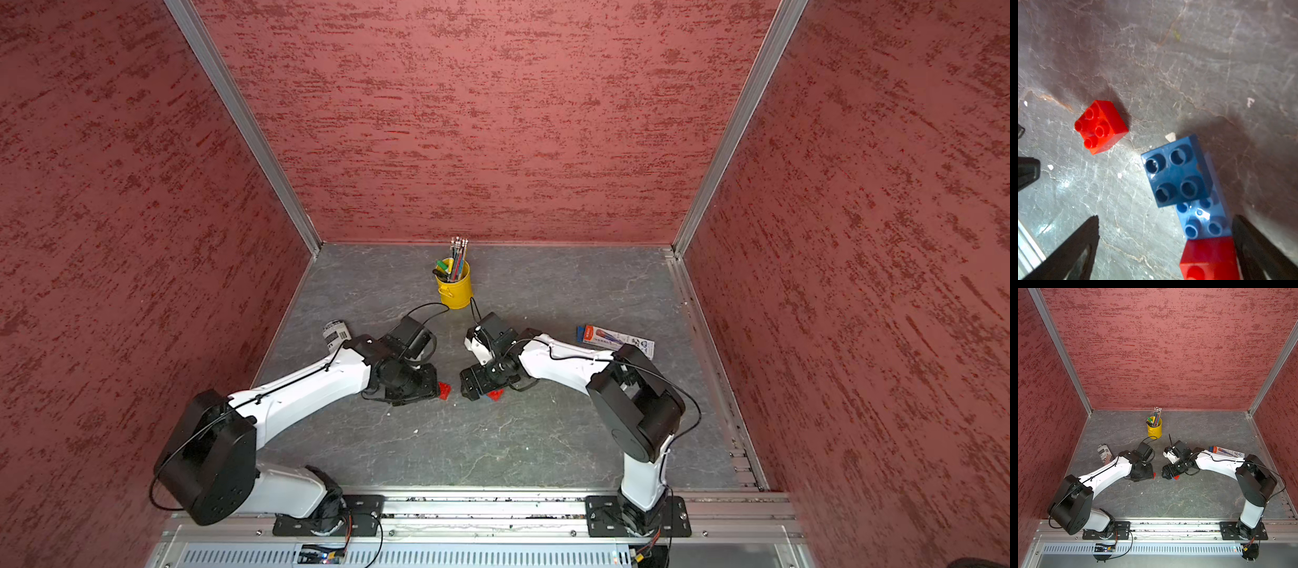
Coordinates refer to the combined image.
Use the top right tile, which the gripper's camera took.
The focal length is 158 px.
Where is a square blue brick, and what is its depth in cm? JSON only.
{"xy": [1174, 172], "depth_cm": 8.5}
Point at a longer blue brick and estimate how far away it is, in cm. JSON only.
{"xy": [1205, 219], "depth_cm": 9.8}
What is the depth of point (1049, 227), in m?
0.205
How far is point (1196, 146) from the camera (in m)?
0.088
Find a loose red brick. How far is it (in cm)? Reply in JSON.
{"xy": [1101, 127], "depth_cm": 12.2}
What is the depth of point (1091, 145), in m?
0.127
